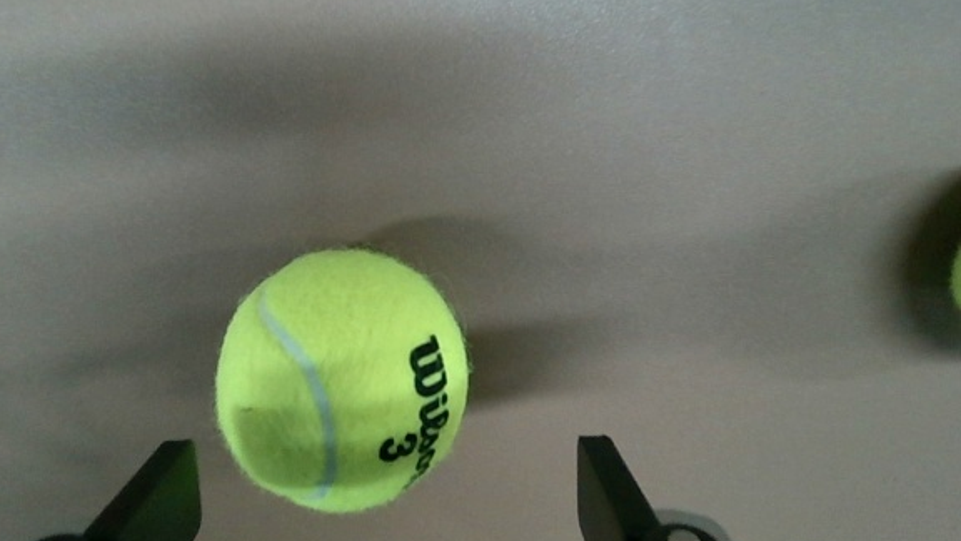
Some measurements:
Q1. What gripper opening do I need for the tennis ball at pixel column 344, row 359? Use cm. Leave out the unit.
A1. 6.2

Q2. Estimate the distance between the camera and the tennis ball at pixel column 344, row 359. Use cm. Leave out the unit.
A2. 14.6

